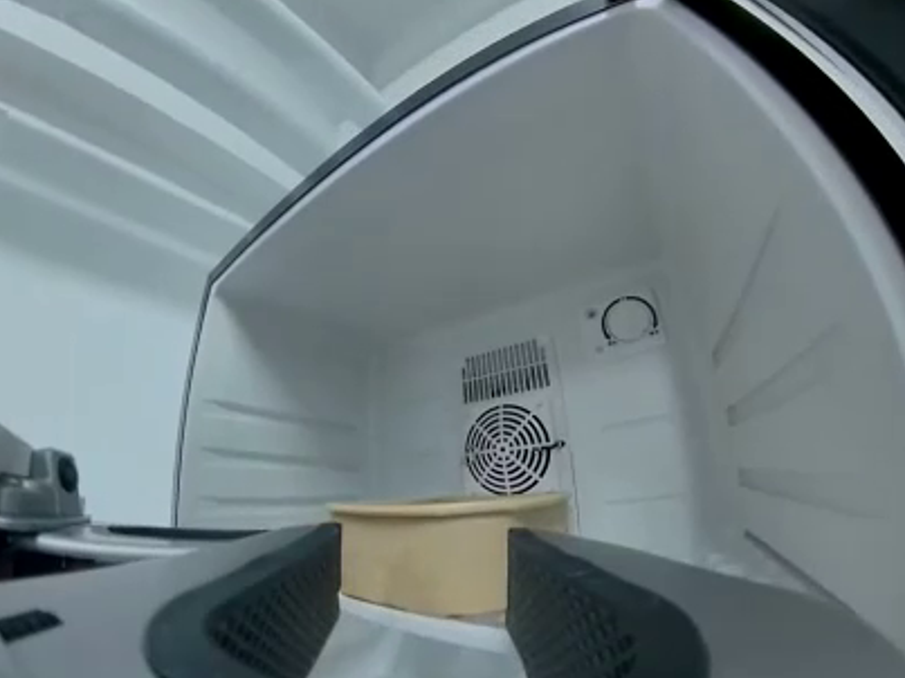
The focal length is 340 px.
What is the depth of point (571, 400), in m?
0.274
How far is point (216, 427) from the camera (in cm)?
26.1
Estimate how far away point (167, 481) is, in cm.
62.2
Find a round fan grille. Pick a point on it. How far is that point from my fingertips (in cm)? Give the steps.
Where the fingertips would meet: pixel (404, 531), depth ≈ 10.7 cm
Round fan grille: pixel (506, 445), depth ≈ 29.8 cm
Forward = object depth - fingertip depth = 29.8 - 10.7 = 19.1 cm
Right of the fingertips ≈ 7.9 cm
Down from the fingertips ≈ 1.3 cm
Total distance = sqrt(forward^2 + right^2 + down^2) = sqrt(19.1^2 + 7.9^2 + 1.3^2) = 20.7 cm
